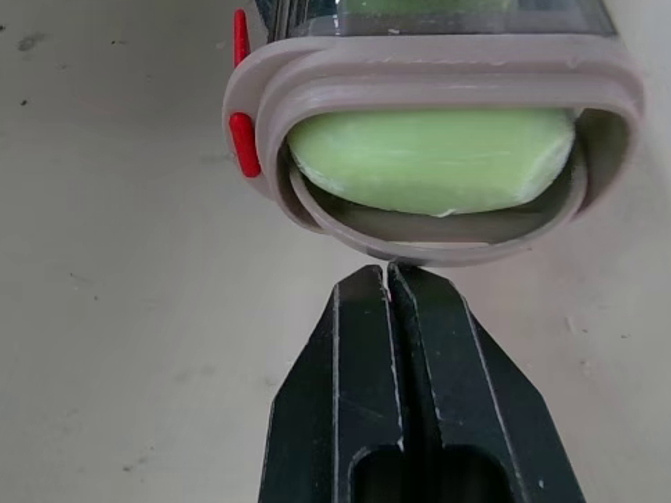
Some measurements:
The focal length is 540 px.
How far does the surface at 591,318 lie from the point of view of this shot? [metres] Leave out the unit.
0.135
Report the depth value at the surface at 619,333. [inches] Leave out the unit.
5.3
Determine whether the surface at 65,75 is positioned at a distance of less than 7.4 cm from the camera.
no
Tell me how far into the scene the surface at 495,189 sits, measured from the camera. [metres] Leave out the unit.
0.077
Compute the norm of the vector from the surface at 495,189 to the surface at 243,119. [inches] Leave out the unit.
1.6
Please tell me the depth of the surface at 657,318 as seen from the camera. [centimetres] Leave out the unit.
13.6
